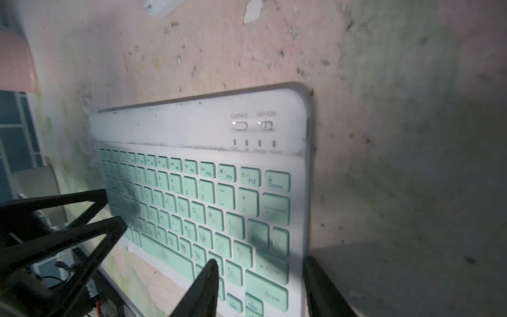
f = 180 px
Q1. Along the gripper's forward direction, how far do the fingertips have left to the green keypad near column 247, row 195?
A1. 20 mm

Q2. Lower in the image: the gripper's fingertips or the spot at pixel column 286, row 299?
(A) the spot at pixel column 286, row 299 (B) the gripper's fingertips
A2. (A)

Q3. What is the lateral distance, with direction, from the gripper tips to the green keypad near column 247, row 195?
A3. 5 mm to the left

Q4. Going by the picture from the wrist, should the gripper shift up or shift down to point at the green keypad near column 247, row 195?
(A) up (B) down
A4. (A)

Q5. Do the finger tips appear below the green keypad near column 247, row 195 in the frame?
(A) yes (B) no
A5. (A)

